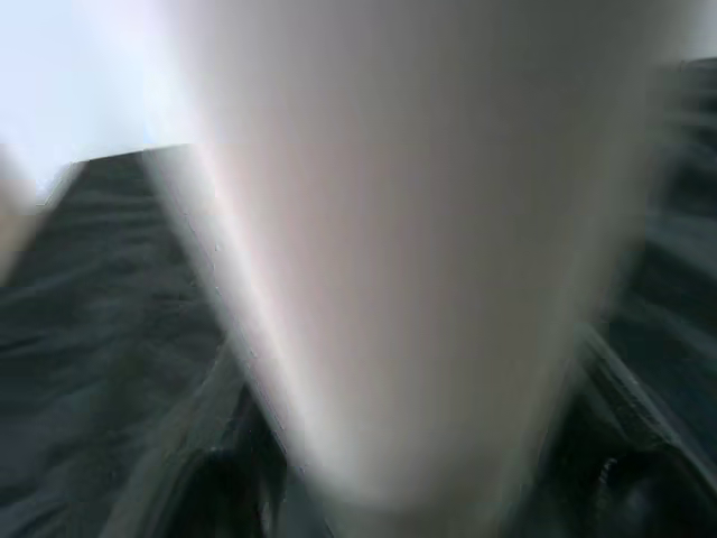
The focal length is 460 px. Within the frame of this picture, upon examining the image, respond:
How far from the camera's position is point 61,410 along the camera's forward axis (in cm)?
26.1

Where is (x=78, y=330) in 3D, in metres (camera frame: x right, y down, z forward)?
(-0.199, 0.042, 0.313)

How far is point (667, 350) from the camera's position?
8.99 inches

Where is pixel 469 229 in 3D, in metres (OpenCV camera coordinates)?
(0.011, -0.004, 0.047)

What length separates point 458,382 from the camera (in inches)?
2.35

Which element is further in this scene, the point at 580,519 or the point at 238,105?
the point at 580,519

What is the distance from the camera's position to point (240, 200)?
0.050 meters

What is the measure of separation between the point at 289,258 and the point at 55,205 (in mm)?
550

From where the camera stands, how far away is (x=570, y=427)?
0.068 meters

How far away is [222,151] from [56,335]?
1.101ft

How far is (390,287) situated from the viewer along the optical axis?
0.167 ft

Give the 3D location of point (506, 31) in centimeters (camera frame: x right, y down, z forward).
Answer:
(1.2, -2.0, 3.8)

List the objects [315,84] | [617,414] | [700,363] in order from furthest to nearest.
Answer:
[700,363], [617,414], [315,84]

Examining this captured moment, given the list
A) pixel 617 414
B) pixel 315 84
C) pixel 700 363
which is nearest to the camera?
pixel 315 84

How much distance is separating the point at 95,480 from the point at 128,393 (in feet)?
0.168

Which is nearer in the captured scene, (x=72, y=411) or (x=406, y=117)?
(x=406, y=117)

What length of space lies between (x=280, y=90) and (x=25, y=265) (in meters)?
0.459

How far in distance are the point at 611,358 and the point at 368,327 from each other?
0.043 meters

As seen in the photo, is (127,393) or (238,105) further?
(127,393)

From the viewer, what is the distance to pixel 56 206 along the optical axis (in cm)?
48.6

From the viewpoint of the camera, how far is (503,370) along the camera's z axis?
61mm

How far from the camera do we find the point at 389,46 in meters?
0.038
